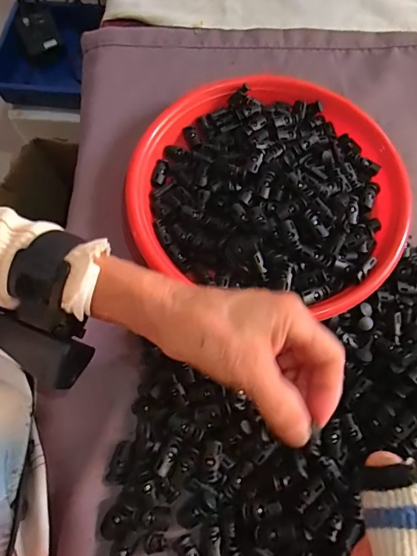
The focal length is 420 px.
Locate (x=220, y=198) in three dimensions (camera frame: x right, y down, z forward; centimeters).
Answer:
(1.1, -7.4, 38.3)

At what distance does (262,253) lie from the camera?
360mm

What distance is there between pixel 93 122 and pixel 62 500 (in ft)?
1.130

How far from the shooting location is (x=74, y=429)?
349mm

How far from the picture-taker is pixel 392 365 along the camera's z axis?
0.326 m

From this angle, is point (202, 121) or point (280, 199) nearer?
point (280, 199)

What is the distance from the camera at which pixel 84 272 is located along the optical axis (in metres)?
0.258

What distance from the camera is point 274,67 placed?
18.18 inches

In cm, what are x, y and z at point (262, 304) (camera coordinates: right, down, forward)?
(3.2, 1.4, 25.2)

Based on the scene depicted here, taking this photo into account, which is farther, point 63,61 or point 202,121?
point 63,61

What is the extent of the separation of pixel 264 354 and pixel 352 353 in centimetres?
13.4

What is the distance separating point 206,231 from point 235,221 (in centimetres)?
2.7

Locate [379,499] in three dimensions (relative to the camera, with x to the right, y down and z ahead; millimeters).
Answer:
(70, 89, 180)

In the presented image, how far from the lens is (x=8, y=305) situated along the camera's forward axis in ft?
0.976

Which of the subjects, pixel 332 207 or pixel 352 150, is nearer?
pixel 332 207

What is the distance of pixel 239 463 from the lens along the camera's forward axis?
12.99 inches

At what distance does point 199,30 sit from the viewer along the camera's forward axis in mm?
474

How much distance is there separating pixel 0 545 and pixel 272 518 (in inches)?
6.78

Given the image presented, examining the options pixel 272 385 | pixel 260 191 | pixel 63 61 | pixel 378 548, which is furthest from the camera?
pixel 63 61

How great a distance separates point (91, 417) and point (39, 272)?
0.146 meters

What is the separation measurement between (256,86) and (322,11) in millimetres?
169

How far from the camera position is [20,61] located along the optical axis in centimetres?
84.4

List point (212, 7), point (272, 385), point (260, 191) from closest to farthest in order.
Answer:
point (272, 385) < point (260, 191) < point (212, 7)
